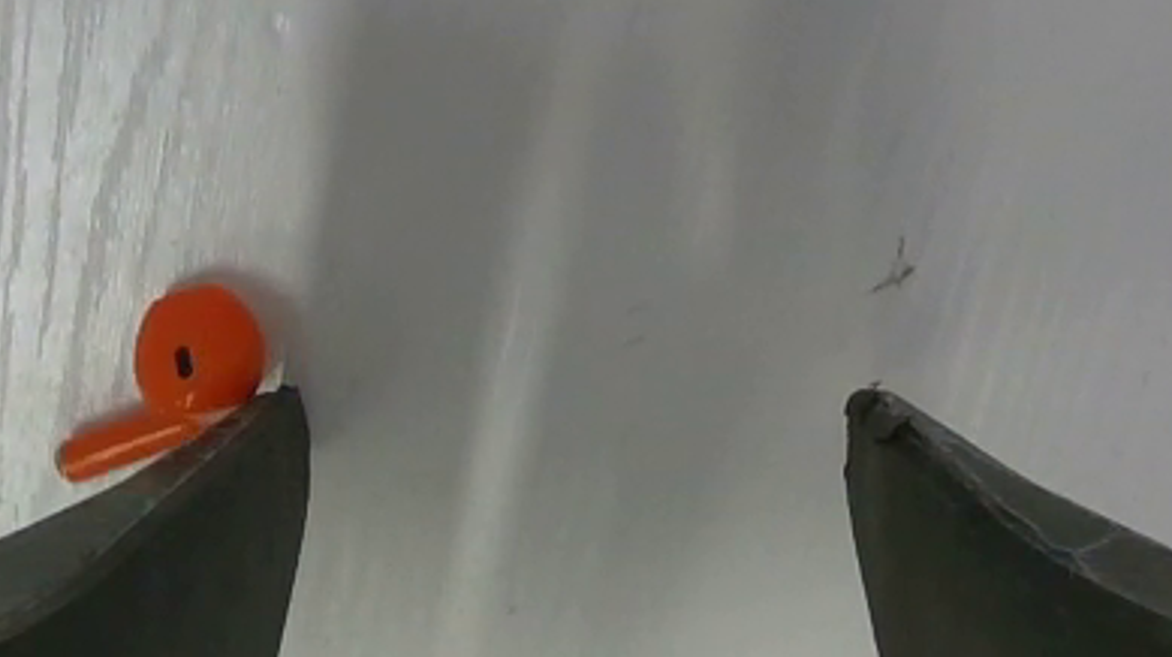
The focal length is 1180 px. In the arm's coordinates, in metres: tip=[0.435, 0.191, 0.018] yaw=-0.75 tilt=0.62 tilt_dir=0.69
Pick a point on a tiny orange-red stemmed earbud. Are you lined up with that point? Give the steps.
Tiny orange-red stemmed earbud: pixel (200, 339)
Spot straight below the gripper: (572, 397)
Offset right in the image ≈ -0.046 m
Offset up in the image ≈ 0.010 m
Image right, in the arm's axes = (cos(yaw), sin(yaw)) = (cos(-0.75), sin(-0.75)) = (0.732, -0.682)
Image up, in the arm's axes = (-sin(yaw), cos(yaw)) = (0.682, 0.732)
Move = offset right * image right + offset up * image up = -0.046 * (0.732, -0.682) + 0.010 * (0.682, 0.732) = (-0.027, 0.039) m
Target = tip + move = (0.435, 0.191) + (-0.027, 0.039) = (0.408, 0.230) m
Distance to move = sqrt((-0.027)^2 + 0.039^2) = 0.047 m
Lined up (within 0.02 m)? 0.047 >= 0.02, so no
